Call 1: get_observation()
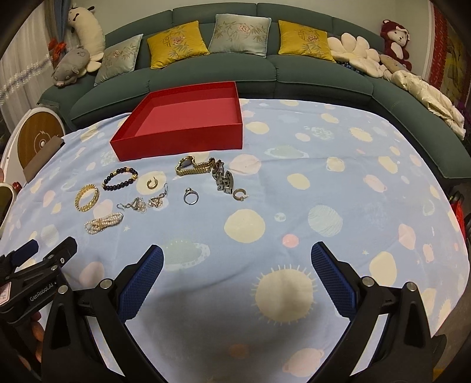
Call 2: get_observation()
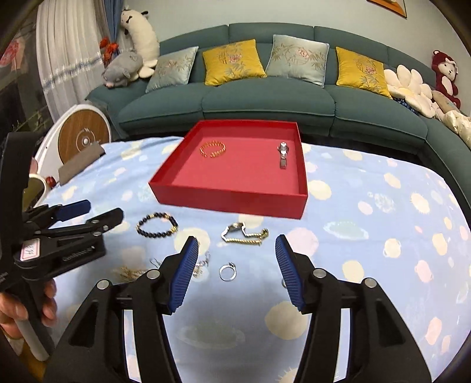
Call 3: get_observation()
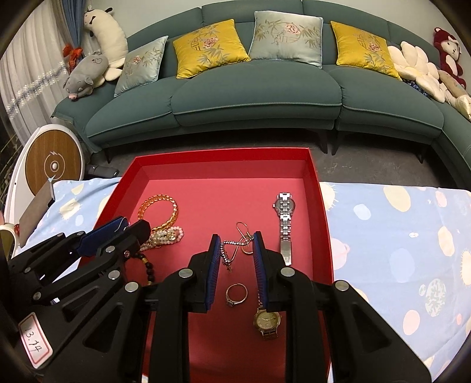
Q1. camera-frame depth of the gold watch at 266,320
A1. 11.7cm

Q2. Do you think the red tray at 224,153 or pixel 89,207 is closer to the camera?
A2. the red tray at 224,153

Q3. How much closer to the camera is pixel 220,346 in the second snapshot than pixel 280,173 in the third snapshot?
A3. 8.7cm

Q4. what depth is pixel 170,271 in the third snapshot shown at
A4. 17.0cm

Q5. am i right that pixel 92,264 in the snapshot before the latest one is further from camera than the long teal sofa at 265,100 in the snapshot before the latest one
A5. no

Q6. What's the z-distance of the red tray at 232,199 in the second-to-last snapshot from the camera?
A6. 24.8cm

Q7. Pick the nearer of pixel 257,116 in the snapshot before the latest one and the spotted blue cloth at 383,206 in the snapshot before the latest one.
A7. the spotted blue cloth at 383,206 in the snapshot before the latest one

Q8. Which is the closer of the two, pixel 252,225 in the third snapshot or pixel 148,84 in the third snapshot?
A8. pixel 252,225 in the third snapshot

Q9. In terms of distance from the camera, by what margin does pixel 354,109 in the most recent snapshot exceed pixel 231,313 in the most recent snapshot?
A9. 40.1cm

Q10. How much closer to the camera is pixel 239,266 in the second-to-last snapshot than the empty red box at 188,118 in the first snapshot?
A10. 17.1cm

